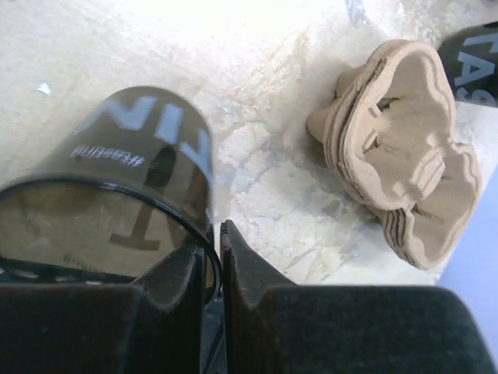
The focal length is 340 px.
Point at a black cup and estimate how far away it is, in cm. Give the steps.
Pixel: (491, 54)
Edge pixels: (489, 23), (489, 105)
Apparent size = 105 - 23 = 82 px
Physical size ≈ 6.9 cm
Depth = focal length · physical size / apparent size = 340 · 6.9 / 82 = 28.6 cm
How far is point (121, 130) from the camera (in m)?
0.13
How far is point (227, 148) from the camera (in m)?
0.24
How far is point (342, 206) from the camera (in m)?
0.32
